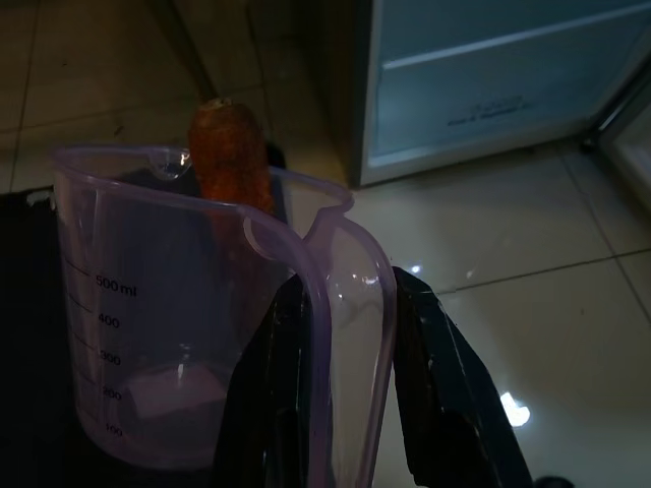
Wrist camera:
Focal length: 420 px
quick check: the point at (x=249, y=357) or the point at (x=305, y=135) closer to cam? Return JSON.
Answer:
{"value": "point at (x=249, y=357)"}
Distance of the point at (x=427, y=373) from the lens in centimetres? Return JSON.
Answer:
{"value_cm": 7.0}
what is distance between the point at (x=584, y=108) and the point at (x=603, y=145)
Give it in centimetres. Return JSON.
Answer:
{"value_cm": 10.5}
Which is farther out, the point at (x=514, y=179) or the point at (x=289, y=342)? Return JSON.
Answer:
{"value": "point at (x=514, y=179)"}
